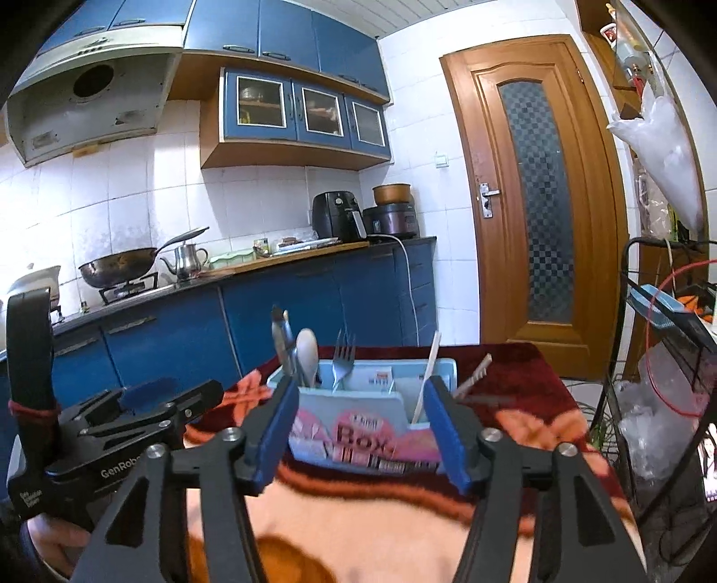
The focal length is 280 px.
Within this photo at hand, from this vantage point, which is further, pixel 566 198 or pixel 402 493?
pixel 566 198

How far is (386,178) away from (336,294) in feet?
3.365

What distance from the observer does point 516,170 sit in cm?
105.2

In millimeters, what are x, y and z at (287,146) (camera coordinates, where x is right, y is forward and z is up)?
(-328, 1067, 756)

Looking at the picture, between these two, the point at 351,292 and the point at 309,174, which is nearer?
the point at 351,292

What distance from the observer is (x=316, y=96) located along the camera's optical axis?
108.7 centimetres

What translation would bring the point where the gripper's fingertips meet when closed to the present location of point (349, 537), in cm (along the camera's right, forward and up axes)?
(-1.0, 5.0, -15.9)

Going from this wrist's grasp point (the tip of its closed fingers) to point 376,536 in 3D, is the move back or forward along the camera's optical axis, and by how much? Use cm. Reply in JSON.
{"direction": "forward", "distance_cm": 4.9}

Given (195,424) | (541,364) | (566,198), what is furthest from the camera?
(566,198)

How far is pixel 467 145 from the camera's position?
1163 millimetres

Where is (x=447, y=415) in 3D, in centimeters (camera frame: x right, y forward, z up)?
(3.2, 9.3, -3.9)

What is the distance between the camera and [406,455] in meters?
0.243

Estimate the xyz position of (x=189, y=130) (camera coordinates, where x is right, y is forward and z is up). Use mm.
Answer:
(-833, 933, 887)

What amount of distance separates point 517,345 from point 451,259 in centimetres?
113.5

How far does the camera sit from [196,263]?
101.8cm

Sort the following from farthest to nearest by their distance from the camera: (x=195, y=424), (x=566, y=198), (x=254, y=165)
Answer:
(x=254, y=165) > (x=566, y=198) > (x=195, y=424)

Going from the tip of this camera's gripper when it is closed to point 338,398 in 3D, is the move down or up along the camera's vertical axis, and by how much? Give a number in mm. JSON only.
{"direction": "down", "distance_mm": 41}

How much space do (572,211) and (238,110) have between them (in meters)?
1.560

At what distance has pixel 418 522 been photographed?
0.611 ft

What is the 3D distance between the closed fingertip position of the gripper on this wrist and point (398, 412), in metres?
0.116

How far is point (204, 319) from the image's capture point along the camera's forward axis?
0.704 m

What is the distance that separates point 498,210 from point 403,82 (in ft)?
3.461

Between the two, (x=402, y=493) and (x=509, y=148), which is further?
(x=509, y=148)

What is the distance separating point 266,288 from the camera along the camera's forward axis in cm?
84.6

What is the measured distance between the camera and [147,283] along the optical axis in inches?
30.23

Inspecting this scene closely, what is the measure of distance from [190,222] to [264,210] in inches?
16.02

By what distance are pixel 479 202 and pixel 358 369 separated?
1.281 metres
